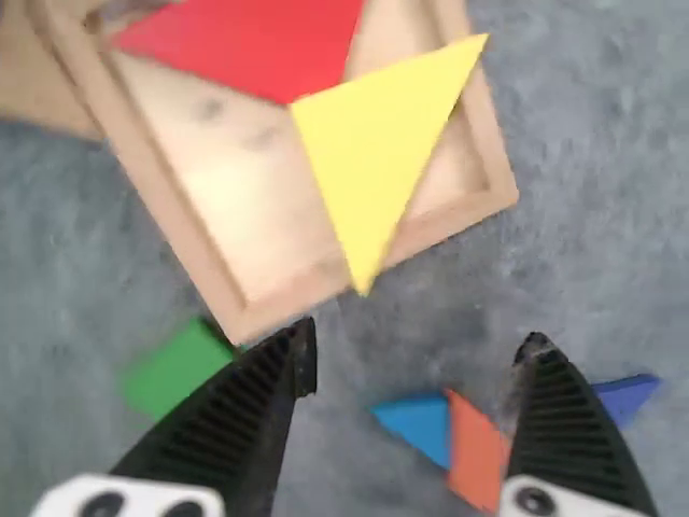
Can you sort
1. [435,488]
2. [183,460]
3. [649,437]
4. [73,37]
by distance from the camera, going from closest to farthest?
[183,460] → [73,37] → [435,488] → [649,437]

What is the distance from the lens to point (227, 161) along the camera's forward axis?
16.4 cm

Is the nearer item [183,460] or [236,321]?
[183,460]

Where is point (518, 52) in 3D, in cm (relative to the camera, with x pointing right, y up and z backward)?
(5.9, 7.6, -17.9)

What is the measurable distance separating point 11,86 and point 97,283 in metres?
0.065

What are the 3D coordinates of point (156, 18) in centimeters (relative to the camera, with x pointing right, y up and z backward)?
(-5.8, 7.0, -14.2)

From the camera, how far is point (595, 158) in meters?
0.197

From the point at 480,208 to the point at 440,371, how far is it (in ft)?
0.235

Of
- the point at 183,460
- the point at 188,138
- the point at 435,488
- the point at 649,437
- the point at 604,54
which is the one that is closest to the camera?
the point at 183,460

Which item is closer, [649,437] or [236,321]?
[236,321]

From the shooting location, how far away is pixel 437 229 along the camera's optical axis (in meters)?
0.181

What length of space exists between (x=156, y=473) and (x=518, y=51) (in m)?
0.175

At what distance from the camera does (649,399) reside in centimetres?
23.8

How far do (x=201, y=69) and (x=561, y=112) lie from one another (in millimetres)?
133

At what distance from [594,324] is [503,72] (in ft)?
0.388

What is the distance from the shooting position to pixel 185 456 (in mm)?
83

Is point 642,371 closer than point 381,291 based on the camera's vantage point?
No

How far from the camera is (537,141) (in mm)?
190

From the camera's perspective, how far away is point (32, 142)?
15.2 cm

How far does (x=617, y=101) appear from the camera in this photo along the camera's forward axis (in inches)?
7.61

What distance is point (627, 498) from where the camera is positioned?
0.243 feet

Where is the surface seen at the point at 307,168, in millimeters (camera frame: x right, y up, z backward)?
(-17, 32, -171)
